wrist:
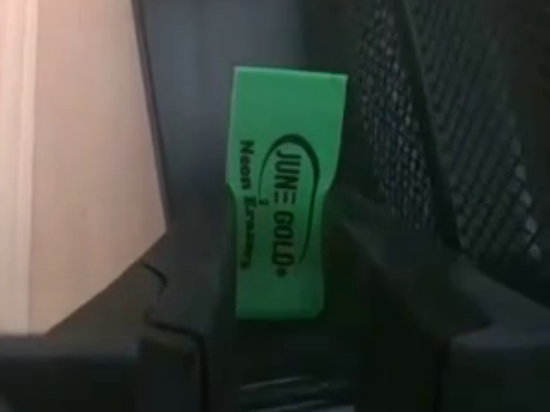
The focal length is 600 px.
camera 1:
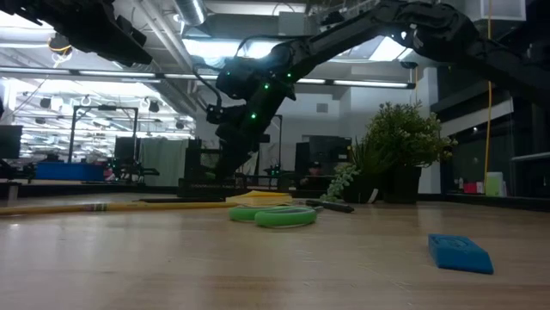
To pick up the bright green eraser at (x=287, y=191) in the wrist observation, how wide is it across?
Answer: 1.6 cm
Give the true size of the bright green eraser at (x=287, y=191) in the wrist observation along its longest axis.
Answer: 4.2 cm
